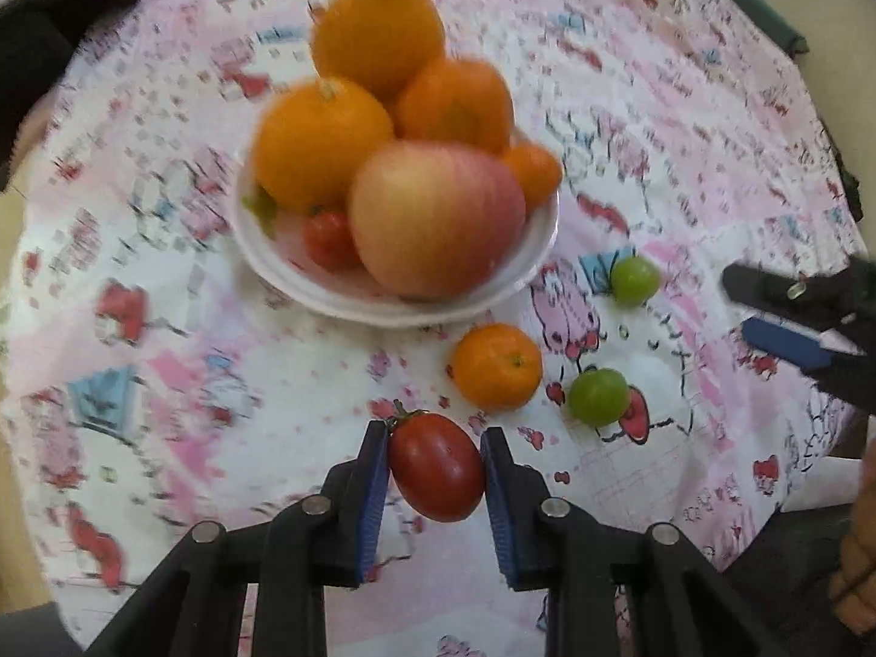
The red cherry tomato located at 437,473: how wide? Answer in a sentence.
The red cherry tomato located at 437,473 is approximately 2.8 centimetres in width.
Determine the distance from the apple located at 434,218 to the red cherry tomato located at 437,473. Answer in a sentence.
The apple located at 434,218 and the red cherry tomato located at 437,473 sit about 9.1 centimetres from each other.
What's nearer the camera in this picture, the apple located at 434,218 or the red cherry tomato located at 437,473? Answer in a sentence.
Comparing the apple located at 434,218 and the red cherry tomato located at 437,473, the smaller distance from the camera belongs to the red cherry tomato.
